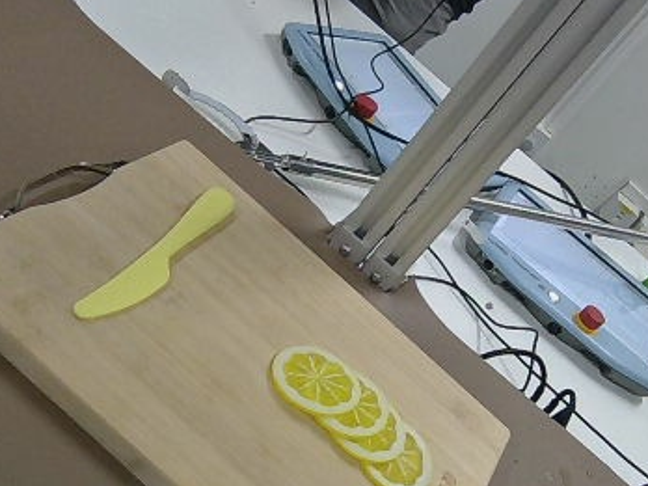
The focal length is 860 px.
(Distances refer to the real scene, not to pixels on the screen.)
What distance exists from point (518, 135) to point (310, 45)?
0.566 meters

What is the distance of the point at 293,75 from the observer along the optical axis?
109.0 centimetres

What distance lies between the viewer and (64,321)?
483 millimetres

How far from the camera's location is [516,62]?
22.40 inches

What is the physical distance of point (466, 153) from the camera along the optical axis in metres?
0.607

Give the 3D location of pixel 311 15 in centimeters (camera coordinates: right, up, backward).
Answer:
(-1.6, 32.3, -124.6)

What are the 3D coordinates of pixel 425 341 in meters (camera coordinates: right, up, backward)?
(0.078, -0.076, -0.660)

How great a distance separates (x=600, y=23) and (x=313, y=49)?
23.60 inches

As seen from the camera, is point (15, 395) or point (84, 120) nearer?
point (15, 395)

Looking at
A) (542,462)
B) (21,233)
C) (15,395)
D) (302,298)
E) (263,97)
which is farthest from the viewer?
(263,97)

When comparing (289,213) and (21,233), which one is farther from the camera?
(289,213)

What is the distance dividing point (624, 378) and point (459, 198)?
482 mm

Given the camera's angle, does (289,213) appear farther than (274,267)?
Yes

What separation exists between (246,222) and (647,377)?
59.3cm

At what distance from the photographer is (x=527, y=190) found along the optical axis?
1162 millimetres

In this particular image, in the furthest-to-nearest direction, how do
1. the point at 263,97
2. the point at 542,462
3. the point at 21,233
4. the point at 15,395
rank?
the point at 263,97 > the point at 542,462 > the point at 21,233 > the point at 15,395

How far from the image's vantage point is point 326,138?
40.29 inches

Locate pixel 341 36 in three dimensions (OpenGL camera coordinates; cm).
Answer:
(2.5, 27.7, -117.0)

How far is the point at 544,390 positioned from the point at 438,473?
31.2cm

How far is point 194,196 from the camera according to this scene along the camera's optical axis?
0.616 meters

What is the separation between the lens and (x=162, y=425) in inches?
18.51

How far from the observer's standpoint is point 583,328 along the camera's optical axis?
982mm

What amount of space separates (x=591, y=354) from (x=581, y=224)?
0.189 m
